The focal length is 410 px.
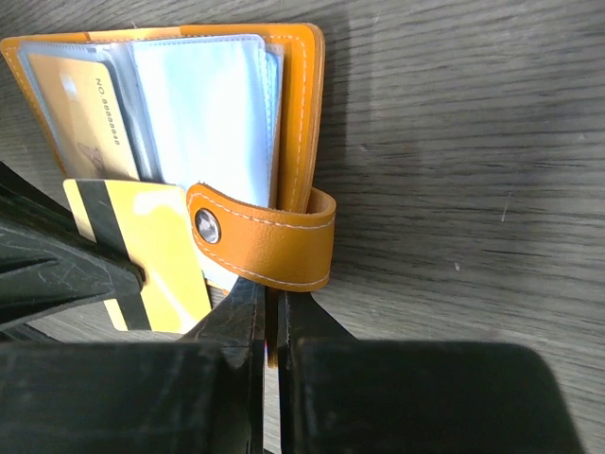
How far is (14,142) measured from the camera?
0.758 ft

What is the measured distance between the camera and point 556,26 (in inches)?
3.17

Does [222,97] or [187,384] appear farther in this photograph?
[222,97]

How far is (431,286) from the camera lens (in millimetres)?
121

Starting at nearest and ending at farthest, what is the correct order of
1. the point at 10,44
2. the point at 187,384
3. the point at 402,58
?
the point at 187,384, the point at 402,58, the point at 10,44

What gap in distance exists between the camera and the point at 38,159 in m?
0.224

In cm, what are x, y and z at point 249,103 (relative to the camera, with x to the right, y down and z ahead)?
(-1.5, -3.4, 11.1)

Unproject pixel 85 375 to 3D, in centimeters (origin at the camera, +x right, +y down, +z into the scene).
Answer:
(-1.7, 1.2, 3.2)

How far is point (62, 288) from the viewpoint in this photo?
172 mm

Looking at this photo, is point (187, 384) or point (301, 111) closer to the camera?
point (187, 384)

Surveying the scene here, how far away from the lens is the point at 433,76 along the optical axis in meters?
0.096

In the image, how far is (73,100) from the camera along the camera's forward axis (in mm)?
152

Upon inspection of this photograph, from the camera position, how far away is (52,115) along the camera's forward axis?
16.7 cm

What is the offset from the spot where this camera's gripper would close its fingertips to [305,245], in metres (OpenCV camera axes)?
(0.011, -0.013, -0.045)

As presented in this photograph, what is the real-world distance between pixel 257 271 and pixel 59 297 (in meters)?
0.118

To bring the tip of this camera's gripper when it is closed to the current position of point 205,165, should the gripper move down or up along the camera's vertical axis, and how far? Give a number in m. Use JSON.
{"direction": "up", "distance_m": 0.037}

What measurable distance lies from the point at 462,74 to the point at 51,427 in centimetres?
9.7

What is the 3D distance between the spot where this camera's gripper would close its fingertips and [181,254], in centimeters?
4.5

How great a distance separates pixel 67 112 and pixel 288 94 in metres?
0.104

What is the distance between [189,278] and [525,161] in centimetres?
13.3

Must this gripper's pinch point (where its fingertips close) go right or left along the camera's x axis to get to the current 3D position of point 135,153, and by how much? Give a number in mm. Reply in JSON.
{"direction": "left", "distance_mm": 51}

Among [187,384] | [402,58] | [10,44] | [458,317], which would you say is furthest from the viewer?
[10,44]

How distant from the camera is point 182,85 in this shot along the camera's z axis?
4.77 inches

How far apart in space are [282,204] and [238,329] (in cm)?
4.6

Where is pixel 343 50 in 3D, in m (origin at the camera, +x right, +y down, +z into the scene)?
(0.010, -0.045, 0.105)
